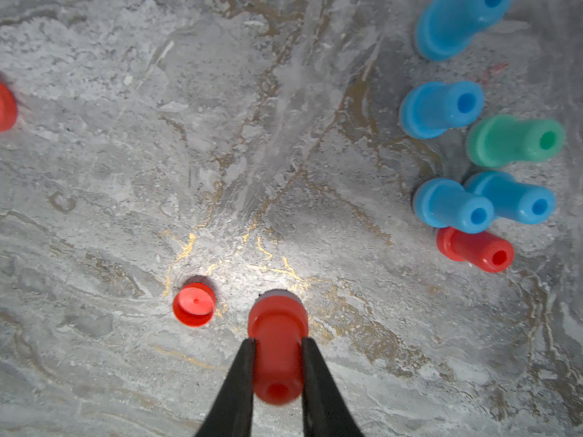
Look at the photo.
[request] Is the separation between the spot at pixel 55,66 and the camera under 0.08 m?
A: Yes B: No
[reply] B
[request] Tell me which of the spot at pixel 416,165 and the spot at pixel 443,382 is more distant from the lens.
A: the spot at pixel 443,382 B: the spot at pixel 416,165
[reply] A
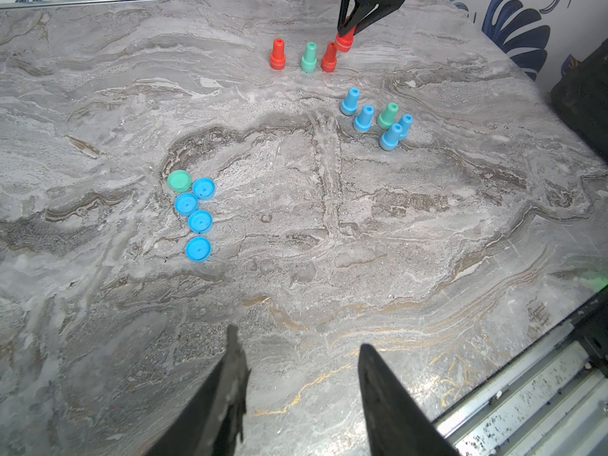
[request] Is the separation between the spot at pixel 154,144 and the camera under 0.68 m?
A: No B: Yes
[reply] B
[request] Tell me which of the spot at pixel 554,273 and the spot at pixel 76,271 is more distant from the lens.
A: the spot at pixel 554,273 B: the spot at pixel 76,271
[reply] A
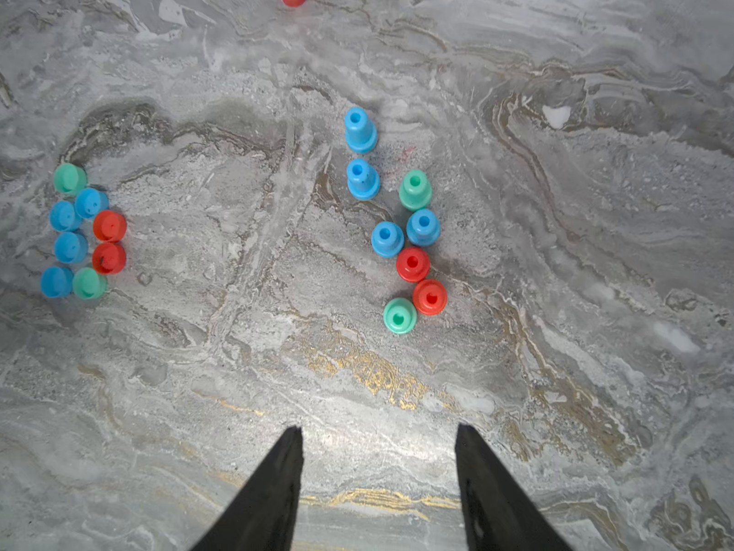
[request] Is the separation between the spot at pixel 616,36 and the camera under 0.2 m?
A: No B: Yes
[reply] A
[request] Tell me which of the spot at pixel 284,527 and the spot at pixel 724,497 is more distant from the lens.
A: the spot at pixel 284,527 B: the spot at pixel 724,497
[reply] B
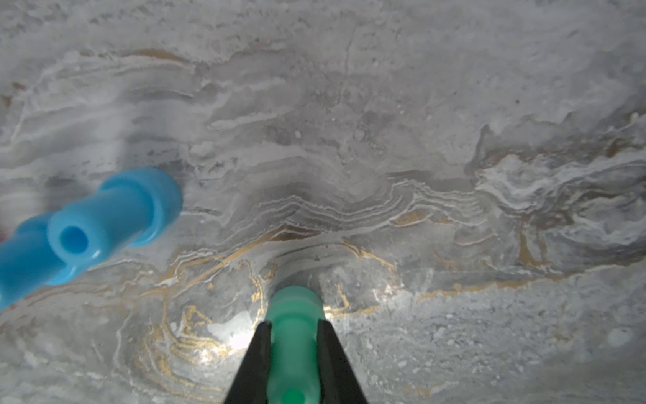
[request] Is the separation between the spot at pixel 598,379 and the camera under 0.06 m?
A: Yes B: No
[reply] B
[request] Tell me which of the spot at pixel 128,400 and the spot at pixel 492,71 is more distant from the lens.
A: the spot at pixel 128,400 B: the spot at pixel 492,71
[reply] A
